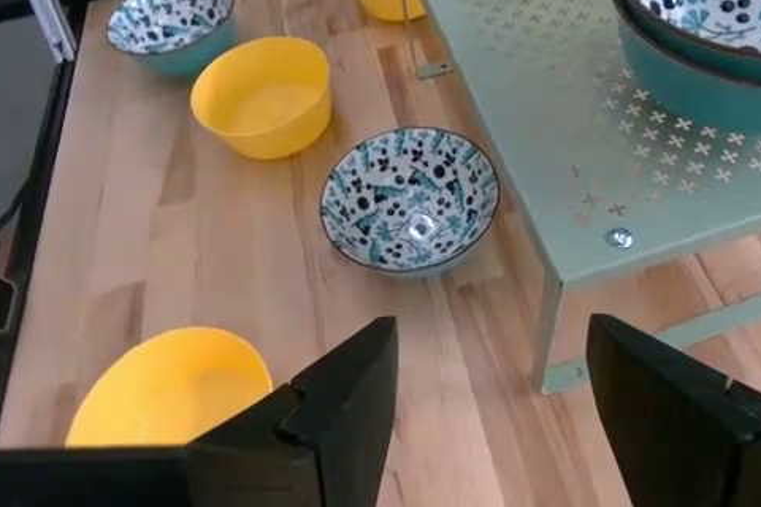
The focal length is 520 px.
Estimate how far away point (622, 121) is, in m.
0.233
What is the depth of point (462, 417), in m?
0.319
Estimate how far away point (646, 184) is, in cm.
21.4
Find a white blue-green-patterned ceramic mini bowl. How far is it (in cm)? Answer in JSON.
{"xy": [172, 27], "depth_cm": 53.2}
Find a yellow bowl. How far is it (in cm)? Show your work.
Position in the image: (262, 94)
Edges: (191, 98), (330, 98)
Span in pixels = 330 - 191 = 139 px
Actual span ≈ 12.0 cm
Distance = focal length * actual span / span in pixels = 520 * 12.0 / 139 = 44.9 cm
